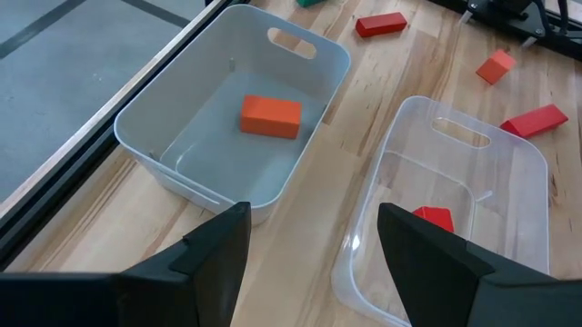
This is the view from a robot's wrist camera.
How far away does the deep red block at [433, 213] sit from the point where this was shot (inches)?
11.0 in
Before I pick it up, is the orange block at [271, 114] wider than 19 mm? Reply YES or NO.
YES
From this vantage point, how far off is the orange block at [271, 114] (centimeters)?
30.4 cm
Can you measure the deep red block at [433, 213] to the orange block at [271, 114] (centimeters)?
18.6 cm
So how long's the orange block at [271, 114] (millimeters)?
59 mm
